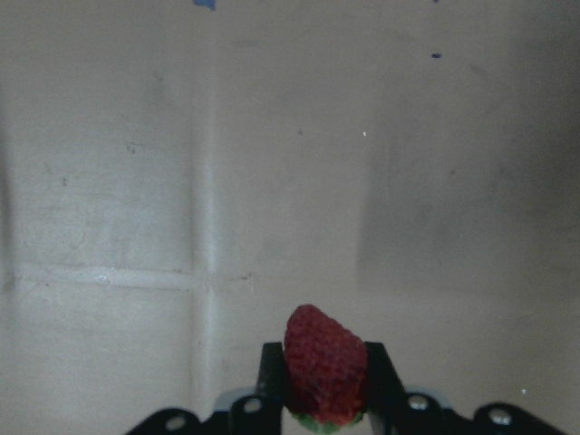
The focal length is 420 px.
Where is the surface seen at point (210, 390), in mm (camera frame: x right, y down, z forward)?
(-45, 95, 234)

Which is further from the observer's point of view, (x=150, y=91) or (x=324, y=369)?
(x=150, y=91)

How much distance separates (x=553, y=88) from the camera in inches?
7.73

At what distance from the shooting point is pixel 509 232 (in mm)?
212

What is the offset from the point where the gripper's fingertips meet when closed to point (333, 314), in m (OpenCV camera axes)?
(0.010, -0.007, 0.062)

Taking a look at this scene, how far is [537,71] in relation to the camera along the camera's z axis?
195 mm

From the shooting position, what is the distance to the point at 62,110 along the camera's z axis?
0.663 feet

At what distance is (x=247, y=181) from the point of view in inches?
8.20

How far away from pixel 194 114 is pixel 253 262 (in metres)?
0.079

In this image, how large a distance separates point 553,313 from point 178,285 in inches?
7.77

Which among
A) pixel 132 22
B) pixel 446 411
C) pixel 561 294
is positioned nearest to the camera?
pixel 446 411

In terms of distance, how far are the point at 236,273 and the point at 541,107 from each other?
6.64 inches

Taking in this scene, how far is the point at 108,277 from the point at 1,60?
4.57 inches

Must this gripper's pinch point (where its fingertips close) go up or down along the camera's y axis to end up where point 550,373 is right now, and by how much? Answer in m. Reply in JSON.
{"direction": "down", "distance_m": 0.027}

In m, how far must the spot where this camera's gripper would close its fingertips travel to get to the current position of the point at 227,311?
0.079

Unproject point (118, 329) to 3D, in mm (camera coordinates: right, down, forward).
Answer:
(-93, 60, 227)

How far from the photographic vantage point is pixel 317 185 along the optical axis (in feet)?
0.682

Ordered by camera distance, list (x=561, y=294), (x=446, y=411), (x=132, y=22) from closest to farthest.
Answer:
1. (x=446, y=411)
2. (x=132, y=22)
3. (x=561, y=294)

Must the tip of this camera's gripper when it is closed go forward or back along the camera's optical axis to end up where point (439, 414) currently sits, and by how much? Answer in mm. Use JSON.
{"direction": "back", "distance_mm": 52}

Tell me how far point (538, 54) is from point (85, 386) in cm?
28.8

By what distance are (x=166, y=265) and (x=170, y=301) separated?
2.0cm

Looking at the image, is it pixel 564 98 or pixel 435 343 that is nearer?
pixel 564 98

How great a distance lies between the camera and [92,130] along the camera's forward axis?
0.204 metres

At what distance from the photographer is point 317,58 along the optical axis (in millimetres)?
195

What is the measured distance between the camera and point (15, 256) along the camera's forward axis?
219 millimetres

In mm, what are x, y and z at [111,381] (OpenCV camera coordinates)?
(-100, 91, 234)
